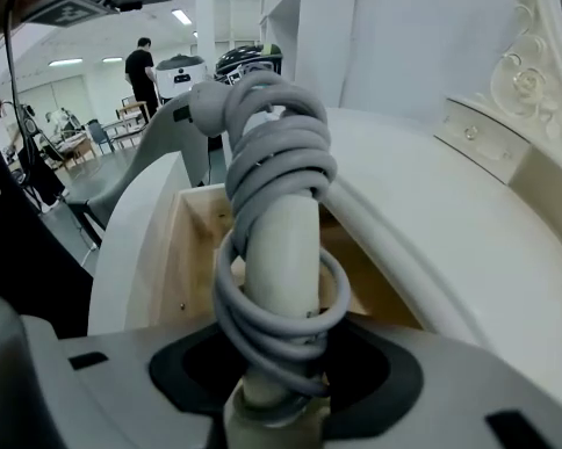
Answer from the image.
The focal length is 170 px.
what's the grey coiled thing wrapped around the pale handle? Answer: a grey cord
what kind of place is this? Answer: it's a bright indoor room with white walls, ceiling lights, and some chairs and tables.
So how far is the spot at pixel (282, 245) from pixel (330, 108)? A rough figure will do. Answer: 36 centimetres
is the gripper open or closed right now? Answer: closed on something
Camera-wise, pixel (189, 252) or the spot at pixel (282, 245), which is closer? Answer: the spot at pixel (282, 245)
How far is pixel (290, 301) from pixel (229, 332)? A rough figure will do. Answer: 3 centimetres
